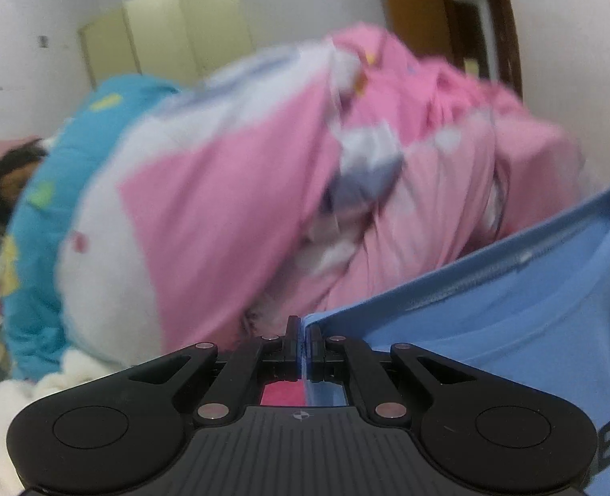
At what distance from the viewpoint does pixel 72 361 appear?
0.295 metres

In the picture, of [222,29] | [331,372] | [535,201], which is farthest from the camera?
[222,29]

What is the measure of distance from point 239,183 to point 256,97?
0.126 meters

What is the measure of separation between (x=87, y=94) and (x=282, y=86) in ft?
5.676

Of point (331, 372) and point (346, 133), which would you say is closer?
point (331, 372)

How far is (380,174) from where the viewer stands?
16.00 inches

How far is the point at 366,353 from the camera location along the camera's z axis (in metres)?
0.090

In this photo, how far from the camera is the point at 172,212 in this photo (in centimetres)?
26.1

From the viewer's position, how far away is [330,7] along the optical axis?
1.620m

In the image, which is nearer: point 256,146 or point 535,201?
point 256,146

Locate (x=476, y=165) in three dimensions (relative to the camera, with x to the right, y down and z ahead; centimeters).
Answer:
(27.5, -13.2, 40.2)

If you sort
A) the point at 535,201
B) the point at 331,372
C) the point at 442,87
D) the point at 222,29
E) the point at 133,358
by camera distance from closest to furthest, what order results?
the point at 331,372, the point at 133,358, the point at 535,201, the point at 442,87, the point at 222,29

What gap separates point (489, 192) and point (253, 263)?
1.356 feet

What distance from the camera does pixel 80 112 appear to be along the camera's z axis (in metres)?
0.384

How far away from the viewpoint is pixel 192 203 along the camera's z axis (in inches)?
10.65

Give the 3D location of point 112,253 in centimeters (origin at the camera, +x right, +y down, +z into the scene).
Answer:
(-18.5, 0.5, 24.1)

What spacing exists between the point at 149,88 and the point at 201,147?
0.330 m

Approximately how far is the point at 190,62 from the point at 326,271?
68.54 inches

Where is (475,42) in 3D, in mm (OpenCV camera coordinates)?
(1480, -1784, 1770)

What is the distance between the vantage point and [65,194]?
1.061 ft

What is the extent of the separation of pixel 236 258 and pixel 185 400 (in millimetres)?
232

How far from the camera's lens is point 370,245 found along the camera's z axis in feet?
1.290

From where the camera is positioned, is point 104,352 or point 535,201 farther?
point 535,201
